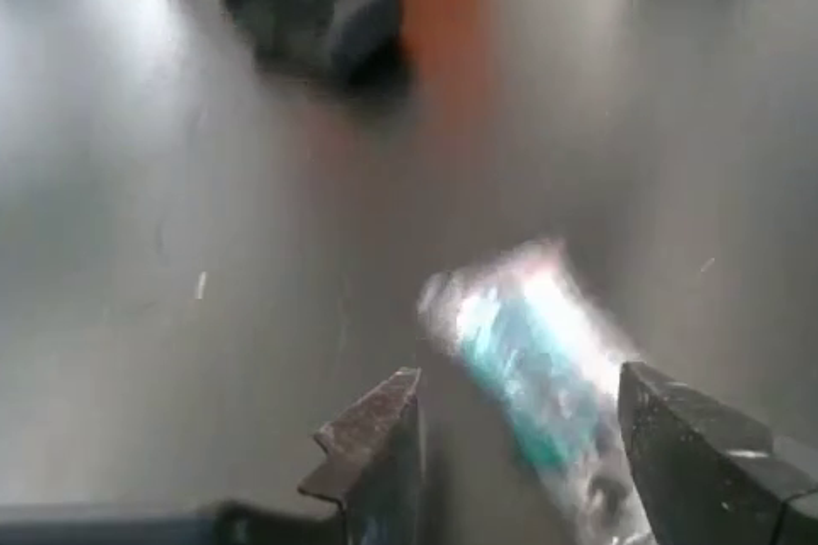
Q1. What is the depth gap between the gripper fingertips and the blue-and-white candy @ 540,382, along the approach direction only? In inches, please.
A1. Ignoring sideways offset, the blue-and-white candy @ 540,382 is ahead of the fingertips along the tool axis by 1.0 in.

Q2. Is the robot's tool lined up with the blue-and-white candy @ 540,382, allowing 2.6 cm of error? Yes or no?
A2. yes

